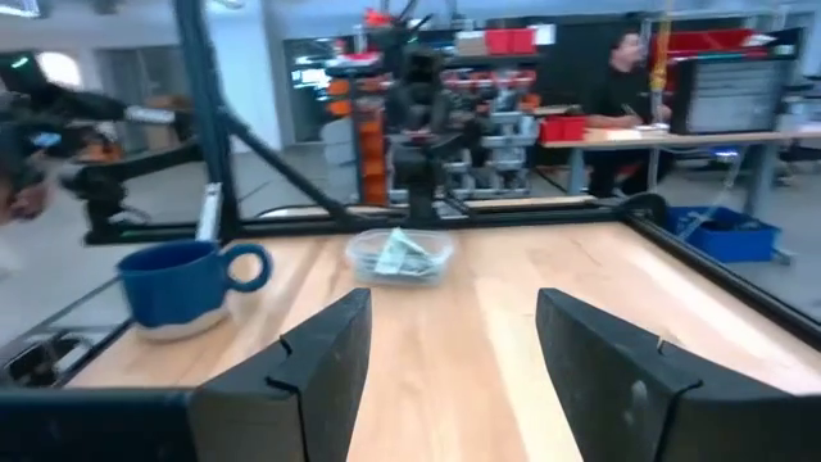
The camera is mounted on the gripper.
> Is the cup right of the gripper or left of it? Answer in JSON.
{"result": "left"}
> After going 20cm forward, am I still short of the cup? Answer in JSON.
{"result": true}
